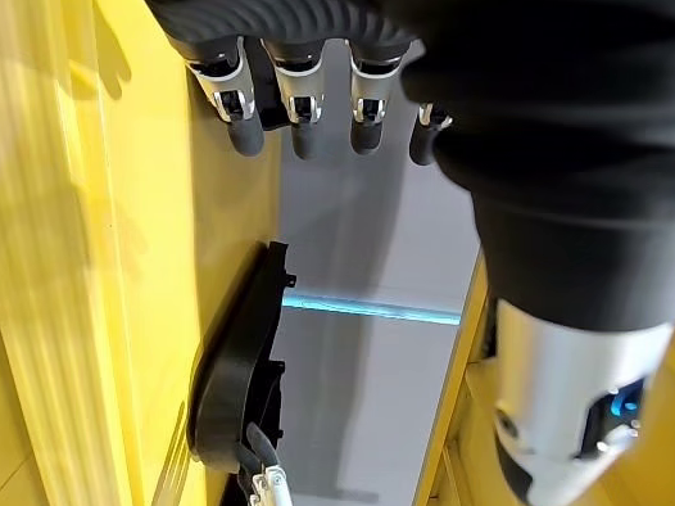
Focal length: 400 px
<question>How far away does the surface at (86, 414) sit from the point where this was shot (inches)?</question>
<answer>~7.3 inches</answer>
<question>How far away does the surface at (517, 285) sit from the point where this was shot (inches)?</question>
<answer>~2.5 inches</answer>
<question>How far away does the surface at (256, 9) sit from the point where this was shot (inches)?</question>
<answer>~3.2 inches</answer>
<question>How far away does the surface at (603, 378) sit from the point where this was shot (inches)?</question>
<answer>~2.4 inches</answer>
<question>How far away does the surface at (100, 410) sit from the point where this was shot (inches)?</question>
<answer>~7.2 inches</answer>
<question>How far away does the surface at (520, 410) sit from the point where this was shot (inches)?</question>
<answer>~2.8 inches</answer>
